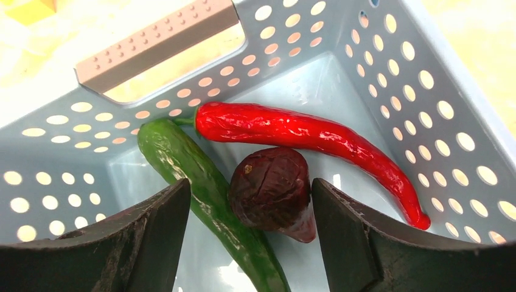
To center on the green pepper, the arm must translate left.
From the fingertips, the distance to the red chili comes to 3.7 centimetres.
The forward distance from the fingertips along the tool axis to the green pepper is 2.3 centimetres.
